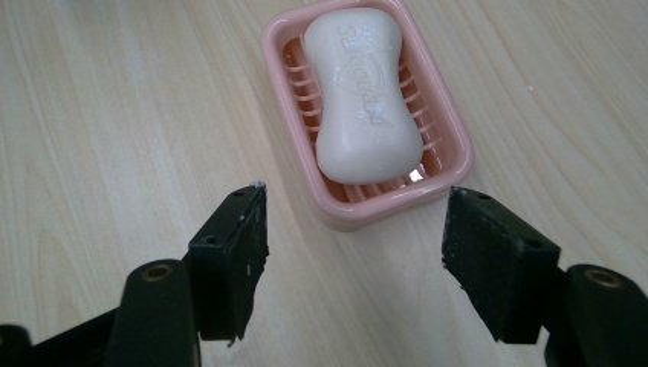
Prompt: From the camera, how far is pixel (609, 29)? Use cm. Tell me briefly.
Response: The distance from the camera to pixel (609, 29) is 21.6 cm.

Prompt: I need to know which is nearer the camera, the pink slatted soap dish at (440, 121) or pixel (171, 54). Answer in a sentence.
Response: The nearer to the camera, of the pink slatted soap dish at (440, 121) and pixel (171, 54), is the pink slatted soap dish at (440, 121).

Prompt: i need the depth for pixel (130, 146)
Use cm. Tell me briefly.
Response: The range from the camera to pixel (130, 146) is 20.0 cm.

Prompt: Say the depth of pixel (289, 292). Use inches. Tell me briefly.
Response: Pixel (289, 292) sits 7.1 in from the camera.

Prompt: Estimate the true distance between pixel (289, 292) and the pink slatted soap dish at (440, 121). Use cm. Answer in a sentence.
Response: The distance separating pixel (289, 292) and the pink slatted soap dish at (440, 121) is roughly 12.1 cm.

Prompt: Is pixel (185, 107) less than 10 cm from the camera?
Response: no

